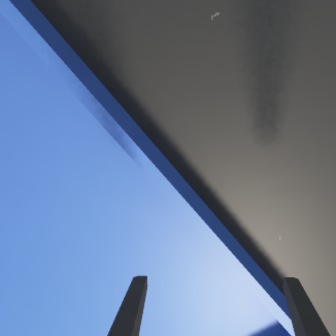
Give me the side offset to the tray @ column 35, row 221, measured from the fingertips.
97 mm to the left
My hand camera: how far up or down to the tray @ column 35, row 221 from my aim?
1 mm up
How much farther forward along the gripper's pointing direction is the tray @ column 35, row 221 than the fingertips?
50 mm
